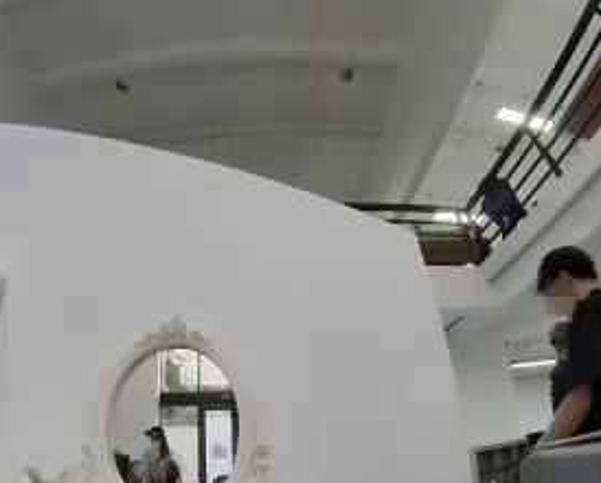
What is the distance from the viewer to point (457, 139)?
208.44 inches

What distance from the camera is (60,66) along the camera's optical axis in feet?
12.52

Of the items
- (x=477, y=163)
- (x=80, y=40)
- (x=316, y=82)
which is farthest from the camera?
(x=477, y=163)

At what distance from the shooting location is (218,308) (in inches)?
46.75

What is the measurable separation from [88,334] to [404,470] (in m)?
1.26

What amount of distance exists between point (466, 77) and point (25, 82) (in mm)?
5990

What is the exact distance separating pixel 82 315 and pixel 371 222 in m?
1.32

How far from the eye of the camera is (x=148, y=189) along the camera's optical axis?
154.6 centimetres

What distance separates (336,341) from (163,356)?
639 millimetres

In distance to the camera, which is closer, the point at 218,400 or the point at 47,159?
the point at 218,400

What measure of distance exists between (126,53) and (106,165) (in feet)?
11.12

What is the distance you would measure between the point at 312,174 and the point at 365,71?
189.3 centimetres

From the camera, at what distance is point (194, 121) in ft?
16.22

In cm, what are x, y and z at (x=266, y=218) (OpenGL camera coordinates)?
(-14.8, 10.5, -149.4)

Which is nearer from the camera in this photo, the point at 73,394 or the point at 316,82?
the point at 73,394

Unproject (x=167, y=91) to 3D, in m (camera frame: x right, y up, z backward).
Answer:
(-1.786, 2.223, -4.499)

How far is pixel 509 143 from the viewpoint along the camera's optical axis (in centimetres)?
336.7

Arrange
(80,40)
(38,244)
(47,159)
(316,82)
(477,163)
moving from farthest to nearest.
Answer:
(477,163) > (316,82) > (80,40) > (47,159) > (38,244)

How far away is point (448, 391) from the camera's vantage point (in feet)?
3.68

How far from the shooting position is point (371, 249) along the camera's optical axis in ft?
4.82

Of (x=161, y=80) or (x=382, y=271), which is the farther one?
(x=161, y=80)

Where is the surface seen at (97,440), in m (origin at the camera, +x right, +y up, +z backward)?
(-0.653, -0.622, -0.805)

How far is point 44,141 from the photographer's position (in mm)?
1788
